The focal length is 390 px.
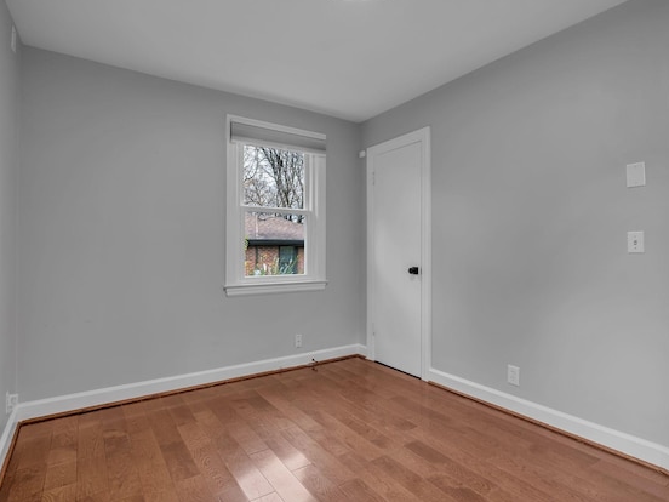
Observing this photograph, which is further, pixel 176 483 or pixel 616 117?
pixel 616 117

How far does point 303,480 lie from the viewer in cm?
194

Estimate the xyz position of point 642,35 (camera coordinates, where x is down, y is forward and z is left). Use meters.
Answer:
(-1.17, 2.15, -1.68)

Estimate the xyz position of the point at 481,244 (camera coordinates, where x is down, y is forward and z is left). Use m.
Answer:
(-0.05, 3.00, -1.13)

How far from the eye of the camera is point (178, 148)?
3149 mm

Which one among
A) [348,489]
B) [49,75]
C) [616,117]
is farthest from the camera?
[49,75]

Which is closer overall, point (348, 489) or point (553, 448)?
point (348, 489)

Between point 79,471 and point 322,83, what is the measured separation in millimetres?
3102

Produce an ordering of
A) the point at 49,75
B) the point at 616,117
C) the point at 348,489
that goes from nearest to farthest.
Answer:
the point at 348,489, the point at 616,117, the point at 49,75

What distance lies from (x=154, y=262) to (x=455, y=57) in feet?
9.05

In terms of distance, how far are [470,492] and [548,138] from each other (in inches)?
85.0

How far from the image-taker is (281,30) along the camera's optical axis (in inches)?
96.6

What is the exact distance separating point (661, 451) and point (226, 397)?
2.75 m

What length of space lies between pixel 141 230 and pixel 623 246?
325cm

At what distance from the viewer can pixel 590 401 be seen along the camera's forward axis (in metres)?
2.36

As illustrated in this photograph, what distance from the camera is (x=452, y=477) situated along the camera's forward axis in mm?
1992

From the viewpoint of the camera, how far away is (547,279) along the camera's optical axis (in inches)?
102

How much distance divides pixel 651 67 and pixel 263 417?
3121 mm

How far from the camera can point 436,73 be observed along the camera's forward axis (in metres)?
3.08

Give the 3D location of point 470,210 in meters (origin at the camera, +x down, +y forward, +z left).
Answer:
(-0.32, 3.09, -1.08)

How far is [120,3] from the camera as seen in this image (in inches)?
85.3

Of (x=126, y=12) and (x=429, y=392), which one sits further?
(x=429, y=392)

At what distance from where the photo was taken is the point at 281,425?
2.56 metres
